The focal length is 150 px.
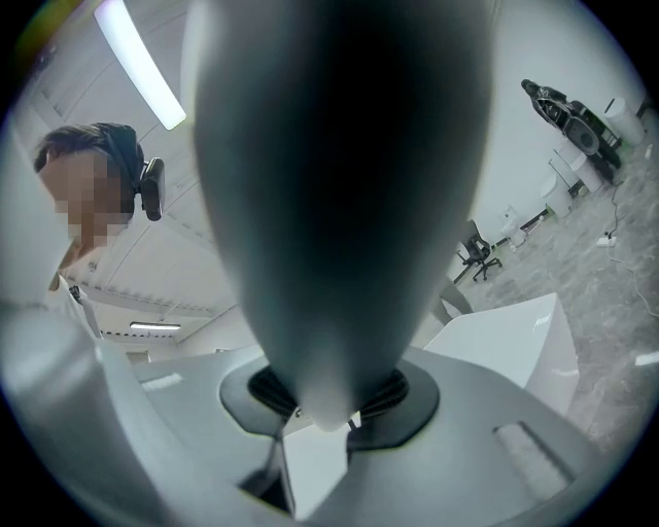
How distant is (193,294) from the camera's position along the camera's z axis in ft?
8.197

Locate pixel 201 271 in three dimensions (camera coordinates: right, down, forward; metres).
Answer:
(-2.343, 0.201, 2.219)

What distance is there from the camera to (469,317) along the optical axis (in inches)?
32.04

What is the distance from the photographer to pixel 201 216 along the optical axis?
1550 mm

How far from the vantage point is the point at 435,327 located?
2290mm

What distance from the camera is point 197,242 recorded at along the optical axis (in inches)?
64.37

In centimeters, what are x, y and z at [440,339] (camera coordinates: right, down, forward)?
(72.3, 54.4, 86.7)

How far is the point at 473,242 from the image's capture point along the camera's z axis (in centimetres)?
218.7

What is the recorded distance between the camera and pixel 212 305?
128.00 inches

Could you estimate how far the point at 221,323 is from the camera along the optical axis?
11.217ft

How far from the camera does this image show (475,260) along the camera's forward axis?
2.267m

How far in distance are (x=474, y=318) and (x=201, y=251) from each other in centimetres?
321.3

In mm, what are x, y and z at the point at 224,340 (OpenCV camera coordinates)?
(-2851, 2096, 3258)

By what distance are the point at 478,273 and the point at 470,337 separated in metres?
2.678
